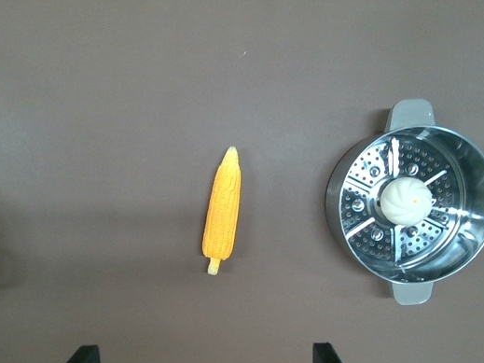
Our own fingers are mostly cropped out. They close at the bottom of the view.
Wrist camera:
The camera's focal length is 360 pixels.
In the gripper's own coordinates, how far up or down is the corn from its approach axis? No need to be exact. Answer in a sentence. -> Move 37 millimetres up.
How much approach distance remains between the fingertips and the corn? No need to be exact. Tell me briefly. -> About 401 millimetres, forward only.
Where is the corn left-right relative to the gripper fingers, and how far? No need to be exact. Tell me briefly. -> From here, 3 millimetres to the right.
